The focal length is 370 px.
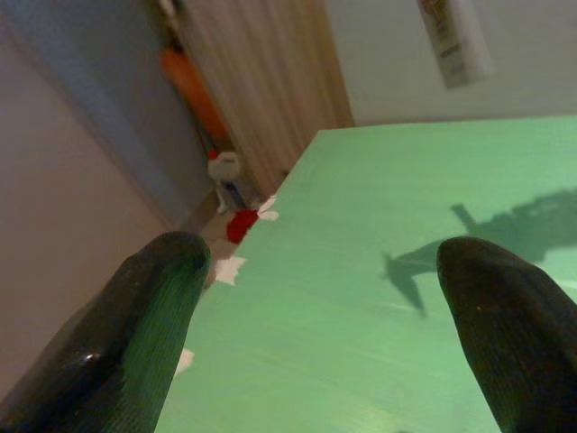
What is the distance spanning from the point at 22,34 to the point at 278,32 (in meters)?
0.605

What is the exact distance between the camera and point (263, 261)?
506 millimetres

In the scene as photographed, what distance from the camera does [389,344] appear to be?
14.24 inches

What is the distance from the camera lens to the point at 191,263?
8.9 cm

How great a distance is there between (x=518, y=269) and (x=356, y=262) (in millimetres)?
376

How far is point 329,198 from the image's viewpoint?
0.553 m

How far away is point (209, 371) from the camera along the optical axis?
41.1 centimetres

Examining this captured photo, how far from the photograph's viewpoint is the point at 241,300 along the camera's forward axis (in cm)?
46.9

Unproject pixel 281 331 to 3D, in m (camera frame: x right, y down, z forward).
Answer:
(-0.012, 0.128, 0.416)

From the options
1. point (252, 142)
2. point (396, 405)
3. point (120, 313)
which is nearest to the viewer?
point (120, 313)

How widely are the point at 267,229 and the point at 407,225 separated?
0.204 meters

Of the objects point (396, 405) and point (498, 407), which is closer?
point (498, 407)

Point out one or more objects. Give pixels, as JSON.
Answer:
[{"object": "small bottle", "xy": [227, 179]}]

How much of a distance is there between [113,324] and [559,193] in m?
0.496

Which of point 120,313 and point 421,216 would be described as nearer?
point 120,313

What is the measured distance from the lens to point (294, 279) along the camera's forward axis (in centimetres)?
46.4

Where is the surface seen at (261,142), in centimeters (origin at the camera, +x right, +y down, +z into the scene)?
(-9.3, -22.1, 108.2)

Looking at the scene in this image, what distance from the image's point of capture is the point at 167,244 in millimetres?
89
